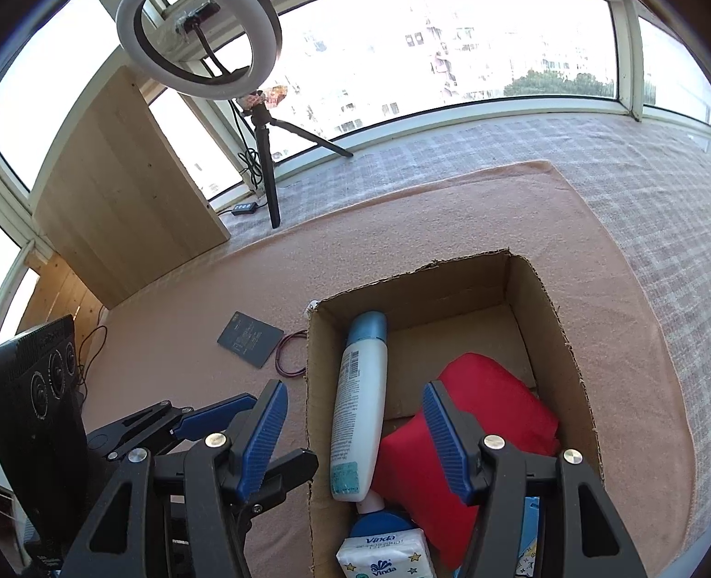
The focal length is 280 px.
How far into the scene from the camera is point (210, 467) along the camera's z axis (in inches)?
2.32

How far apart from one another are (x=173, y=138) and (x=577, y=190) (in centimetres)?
68.5

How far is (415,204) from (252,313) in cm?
24.5

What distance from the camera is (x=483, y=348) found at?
20.9 cm

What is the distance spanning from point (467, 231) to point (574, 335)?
0.156 meters

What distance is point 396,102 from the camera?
449mm

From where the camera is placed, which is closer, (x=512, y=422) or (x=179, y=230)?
(x=512, y=422)

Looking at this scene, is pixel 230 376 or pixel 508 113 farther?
pixel 508 113

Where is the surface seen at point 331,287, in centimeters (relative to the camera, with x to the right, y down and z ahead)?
(-2.6, -0.1, 31.1)

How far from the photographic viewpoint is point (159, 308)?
1.501 feet

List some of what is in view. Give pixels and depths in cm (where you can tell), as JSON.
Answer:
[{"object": "tissue pack", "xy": [387, 561]}, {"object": "white bottle", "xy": [358, 407], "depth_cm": 16.9}, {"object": "cardboard box", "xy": [552, 324], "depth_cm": 14.8}, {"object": "red cushion", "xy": [490, 407], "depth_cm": 14.8}]

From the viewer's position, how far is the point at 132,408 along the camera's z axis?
13.31 inches

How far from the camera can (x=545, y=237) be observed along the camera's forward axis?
0.247 meters

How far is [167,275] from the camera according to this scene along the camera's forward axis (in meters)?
0.518

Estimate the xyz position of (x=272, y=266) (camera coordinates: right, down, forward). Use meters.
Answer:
(-0.113, -0.032, 0.375)

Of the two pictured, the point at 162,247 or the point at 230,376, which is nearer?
the point at 230,376

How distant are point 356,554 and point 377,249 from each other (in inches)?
11.40

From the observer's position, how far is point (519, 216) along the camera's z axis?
0.898 feet
